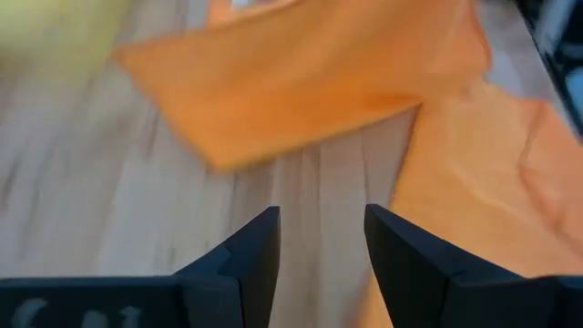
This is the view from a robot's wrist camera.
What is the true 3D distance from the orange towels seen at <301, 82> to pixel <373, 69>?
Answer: 8.2 centimetres.
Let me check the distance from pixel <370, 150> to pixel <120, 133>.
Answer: 23.9 centimetres.
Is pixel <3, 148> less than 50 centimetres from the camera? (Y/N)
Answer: Y.
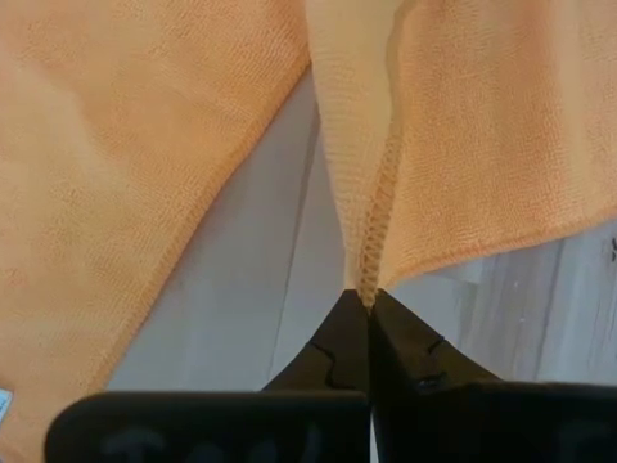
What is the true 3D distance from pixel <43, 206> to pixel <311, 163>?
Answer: 12.9 centimetres.
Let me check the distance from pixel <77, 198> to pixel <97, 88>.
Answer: 5.3 centimetres.
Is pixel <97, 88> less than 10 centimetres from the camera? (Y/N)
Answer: N.
